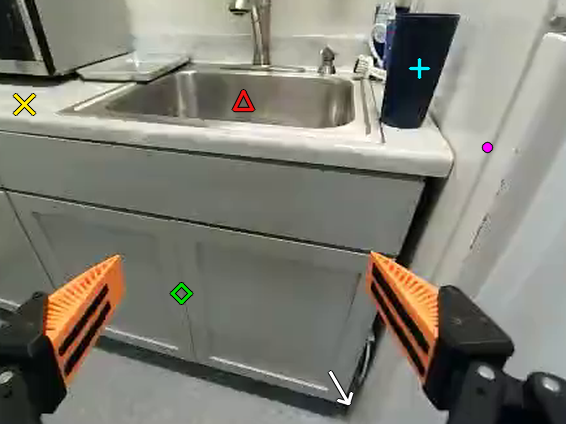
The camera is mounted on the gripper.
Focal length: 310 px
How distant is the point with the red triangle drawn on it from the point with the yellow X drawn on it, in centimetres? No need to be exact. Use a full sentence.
From the point with the yellow X drawn on it to the point with the red triangle drawn on it it is 56 cm.
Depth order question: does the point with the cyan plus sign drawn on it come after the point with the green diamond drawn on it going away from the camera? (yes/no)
No.
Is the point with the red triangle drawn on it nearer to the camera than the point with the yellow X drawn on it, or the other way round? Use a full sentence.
Between the point with the yellow X drawn on it and the point with the red triangle drawn on it, the lens is nearest to the point with the yellow X drawn on it.
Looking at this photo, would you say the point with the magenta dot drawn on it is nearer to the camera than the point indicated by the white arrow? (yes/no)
Yes.
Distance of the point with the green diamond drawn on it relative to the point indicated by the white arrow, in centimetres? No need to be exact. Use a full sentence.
The straight-line distance between the point indicated by the white arrow and the point with the green diamond drawn on it is 59 cm.
